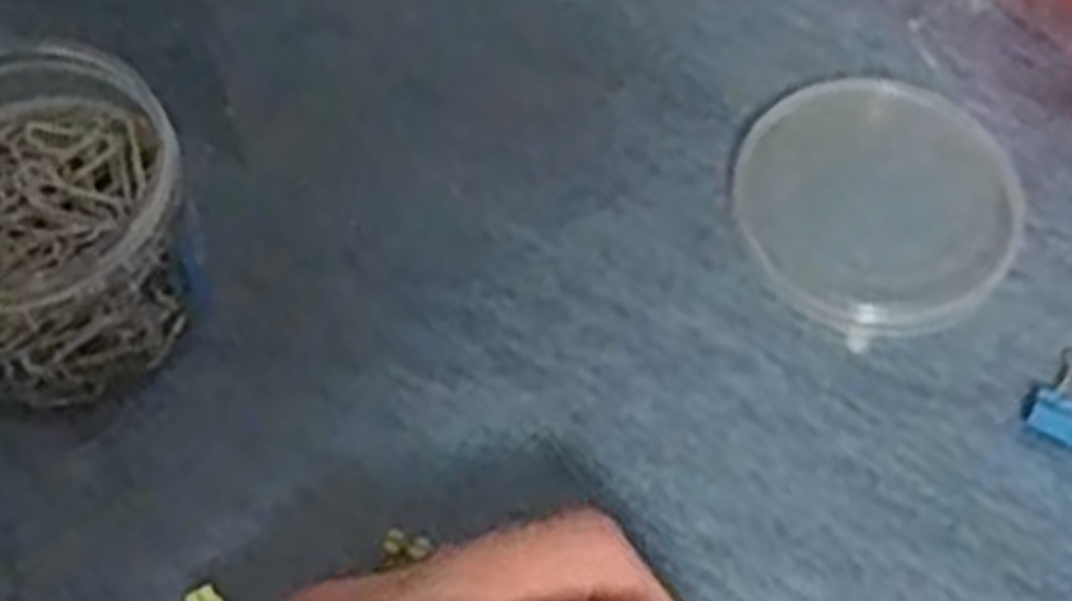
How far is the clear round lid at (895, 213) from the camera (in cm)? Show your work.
Endpoints: (731, 213), (1026, 213)
Actual size ≈ 7.3 cm
Apparent size = 1026 - 731 = 295 px
Focal length ≈ 1560 px
Distance from the camera = focal length × actual size / apparent size = 1560 × 7.3 / 295 = 38.6 cm
